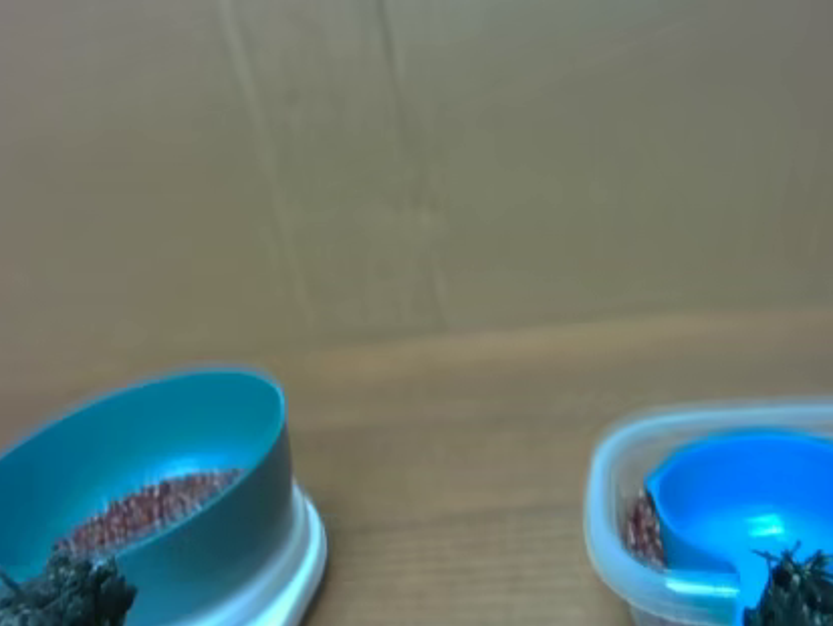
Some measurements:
Which is closest to the pincers, the blue scoop at (775, 491) or the bowl at (188, 423)?
The blue scoop.
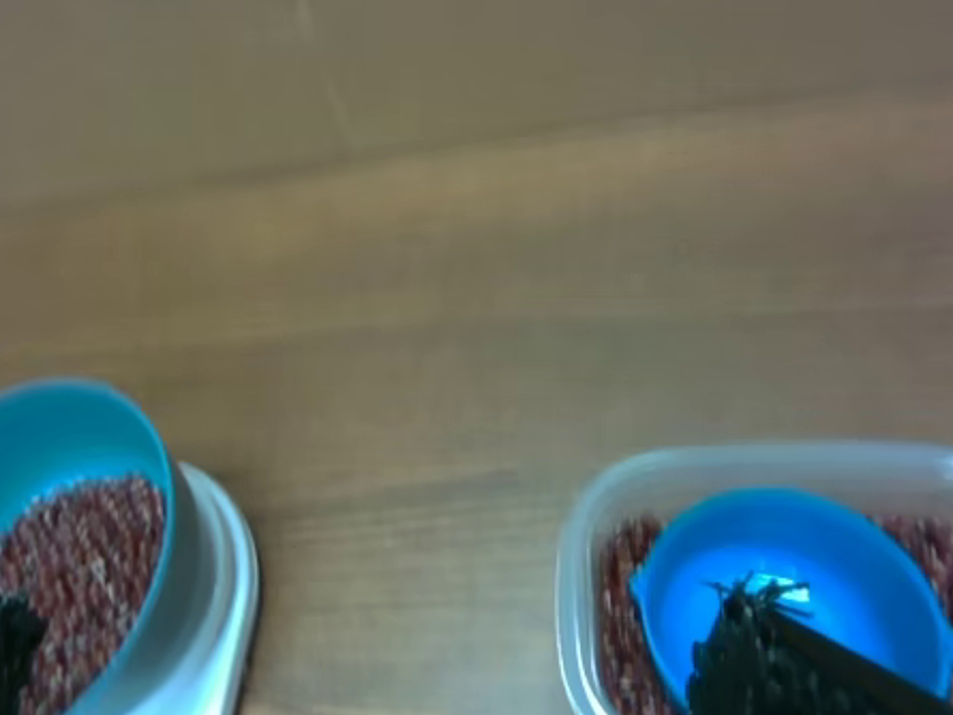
Which is closest to the pincers, the bowl at (61, 431) or the small blue scoop at (759, 536)?
The small blue scoop.
